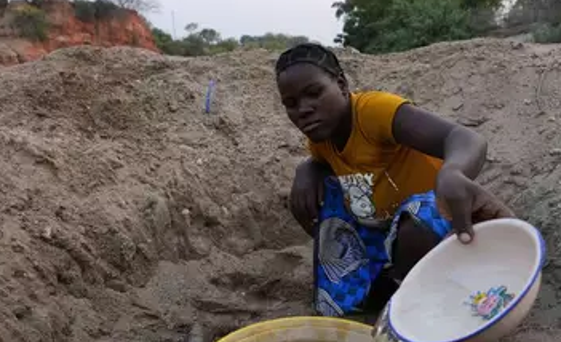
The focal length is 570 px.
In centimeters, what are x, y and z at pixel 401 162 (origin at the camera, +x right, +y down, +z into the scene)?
(48, -3, 224)

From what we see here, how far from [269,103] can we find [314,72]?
2613 mm

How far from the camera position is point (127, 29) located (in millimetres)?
21749

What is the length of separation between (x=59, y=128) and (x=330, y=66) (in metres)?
1.92

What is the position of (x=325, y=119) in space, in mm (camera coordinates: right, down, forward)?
(165, -188, 2094)

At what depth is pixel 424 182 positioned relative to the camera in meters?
2.21

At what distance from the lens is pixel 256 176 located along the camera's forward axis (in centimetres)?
391

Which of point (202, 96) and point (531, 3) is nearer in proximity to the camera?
point (202, 96)

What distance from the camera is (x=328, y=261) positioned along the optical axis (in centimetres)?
253

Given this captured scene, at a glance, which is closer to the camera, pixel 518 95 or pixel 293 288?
pixel 293 288

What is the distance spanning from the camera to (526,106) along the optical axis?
12.9ft

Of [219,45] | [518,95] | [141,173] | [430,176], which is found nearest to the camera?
[430,176]

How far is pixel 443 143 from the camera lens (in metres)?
1.88

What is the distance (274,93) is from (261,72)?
0.94ft

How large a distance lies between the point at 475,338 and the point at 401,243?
961mm

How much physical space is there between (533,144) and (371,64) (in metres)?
1.81

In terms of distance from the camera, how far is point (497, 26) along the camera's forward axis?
1398 cm

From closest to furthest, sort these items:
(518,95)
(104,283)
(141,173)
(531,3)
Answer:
(104,283), (141,173), (518,95), (531,3)

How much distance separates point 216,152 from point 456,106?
70.8 inches

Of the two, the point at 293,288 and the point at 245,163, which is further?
the point at 245,163

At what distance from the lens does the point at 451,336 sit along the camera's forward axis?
1.35 m

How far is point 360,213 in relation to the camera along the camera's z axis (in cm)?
240

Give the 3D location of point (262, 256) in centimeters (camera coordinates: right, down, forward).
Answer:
(-11, 53, 347)
